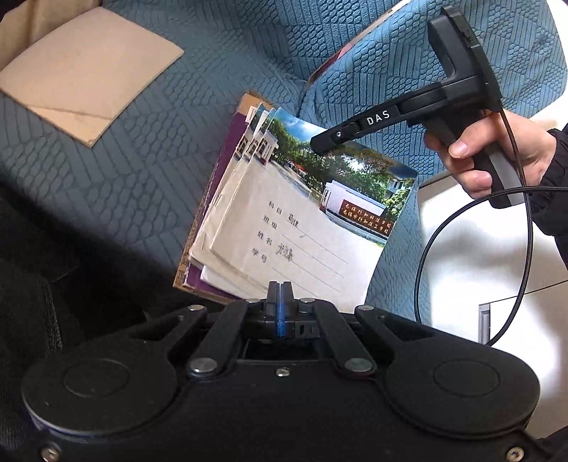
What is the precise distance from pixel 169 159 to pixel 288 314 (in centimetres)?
19.0

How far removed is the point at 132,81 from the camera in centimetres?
21.8

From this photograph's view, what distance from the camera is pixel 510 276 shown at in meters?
0.402

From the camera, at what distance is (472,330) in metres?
0.423

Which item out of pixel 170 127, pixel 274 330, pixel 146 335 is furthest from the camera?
pixel 170 127

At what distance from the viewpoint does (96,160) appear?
0.596ft

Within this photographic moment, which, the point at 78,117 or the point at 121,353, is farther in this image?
the point at 78,117

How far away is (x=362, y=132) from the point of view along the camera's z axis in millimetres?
224

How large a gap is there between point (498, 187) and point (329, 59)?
34.3 cm

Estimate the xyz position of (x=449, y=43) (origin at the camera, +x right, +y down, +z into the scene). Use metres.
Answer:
(0.138, -0.152, 0.152)

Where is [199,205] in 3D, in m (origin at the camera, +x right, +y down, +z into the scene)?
(-0.076, -0.019, 0.235)

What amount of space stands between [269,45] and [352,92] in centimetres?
16.5

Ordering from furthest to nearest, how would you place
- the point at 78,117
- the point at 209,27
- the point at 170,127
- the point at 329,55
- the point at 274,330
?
the point at 329,55
the point at 209,27
the point at 170,127
the point at 78,117
the point at 274,330

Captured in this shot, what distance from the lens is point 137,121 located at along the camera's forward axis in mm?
214

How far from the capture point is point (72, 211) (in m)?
0.160

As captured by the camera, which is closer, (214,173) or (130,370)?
(130,370)

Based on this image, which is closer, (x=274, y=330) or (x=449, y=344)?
(x=449, y=344)

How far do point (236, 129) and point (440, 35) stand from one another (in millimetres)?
228

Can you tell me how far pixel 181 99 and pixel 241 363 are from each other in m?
0.275

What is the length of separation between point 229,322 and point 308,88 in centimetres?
42.1

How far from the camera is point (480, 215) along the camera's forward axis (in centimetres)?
51.4

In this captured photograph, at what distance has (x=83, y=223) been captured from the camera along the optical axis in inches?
6.48

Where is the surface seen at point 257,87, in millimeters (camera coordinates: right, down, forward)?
(-36, -195, 342)
